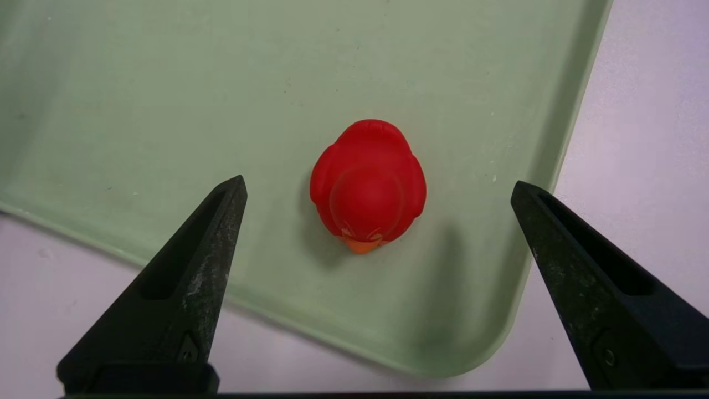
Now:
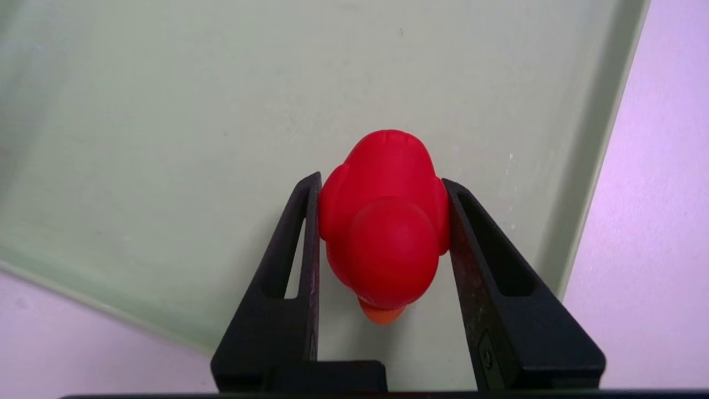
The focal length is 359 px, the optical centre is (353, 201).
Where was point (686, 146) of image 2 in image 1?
[660, 103]
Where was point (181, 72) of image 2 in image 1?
[184, 40]
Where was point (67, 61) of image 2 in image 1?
[78, 31]
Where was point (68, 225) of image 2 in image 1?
[82, 182]
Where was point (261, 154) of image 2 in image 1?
[258, 114]
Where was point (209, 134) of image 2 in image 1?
[210, 97]
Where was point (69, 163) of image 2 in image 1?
[82, 125]
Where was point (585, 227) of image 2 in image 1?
[563, 179]
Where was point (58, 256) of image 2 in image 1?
[74, 209]
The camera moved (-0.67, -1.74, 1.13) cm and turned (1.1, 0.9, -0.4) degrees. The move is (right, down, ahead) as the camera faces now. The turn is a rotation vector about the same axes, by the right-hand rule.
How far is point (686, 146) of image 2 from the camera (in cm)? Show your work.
In image 1: (660, 103)
Lens distortion: small
With the camera's turn undone = (660, 103) rotated by (-1.1, -0.9, 0.4) degrees = (650, 114)
Shift in x = 650 − 686 = -36 px
Pixels from centre = 650 − 353 = 297 px
Depth = (focal length × move right − pixels from centre × move ahead) ÷ shift = (359 × (-0.67) − 297 × 1.13) ÷ (-36) = (-240.53 − 335.61) ÷ (-36) = -576.14 ÷ (-36) = 16.0 cm
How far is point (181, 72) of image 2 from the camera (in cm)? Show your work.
In image 1: (184, 40)
Lens distortion: small
With the camera's turn undone = (184, 40) rotated by (-1.1, -0.9, 0.4) degrees = (180, 46)
Shift in y = 46 − 72 = -26 px
Pixels from centre = 46 − 201 = -155 px
Depth = (focal length × move down − pixels from centre × move ahead) ÷ shift = (359 × (-1.74) − (-155) × 1.13) ÷ (-26) = (-624.66 − (-175.15)) ÷ (-26) = -449.51 ÷ (-26) = 17.3 cm
